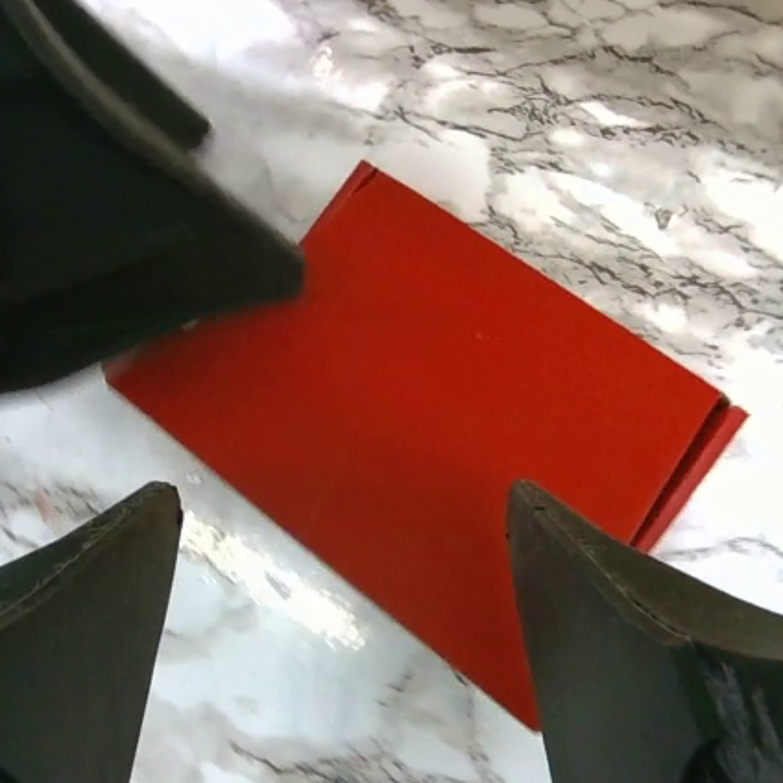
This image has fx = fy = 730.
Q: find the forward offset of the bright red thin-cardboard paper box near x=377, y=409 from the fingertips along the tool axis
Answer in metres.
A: about 0.041 metres
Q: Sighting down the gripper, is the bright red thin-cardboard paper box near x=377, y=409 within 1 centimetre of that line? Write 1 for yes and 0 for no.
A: 0
